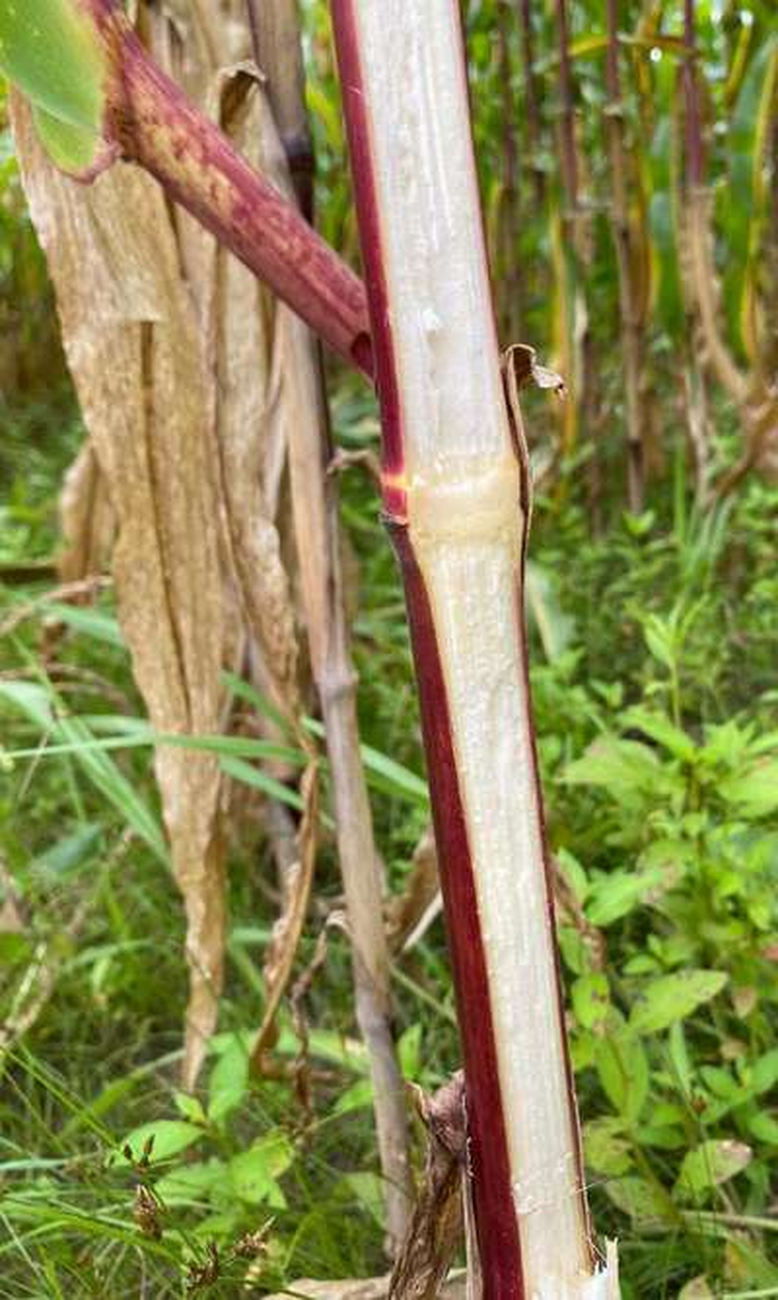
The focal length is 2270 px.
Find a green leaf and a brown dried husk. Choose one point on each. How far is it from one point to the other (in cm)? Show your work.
Green leaf: pixel (619, 771), depth ≈ 91.9 cm
Brown dried husk: pixel (146, 497), depth ≈ 86.8 cm
Offset across the image ≈ 21.5 cm
Depth offset = 91.9 - 86.8 = 5.1 cm
Straight-line distance = √(offset across the image² + depth offset²) = √(21.5² + 5.1²) = 22.1 cm
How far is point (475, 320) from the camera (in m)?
0.62
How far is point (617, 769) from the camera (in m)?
0.92
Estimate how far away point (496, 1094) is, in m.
0.65
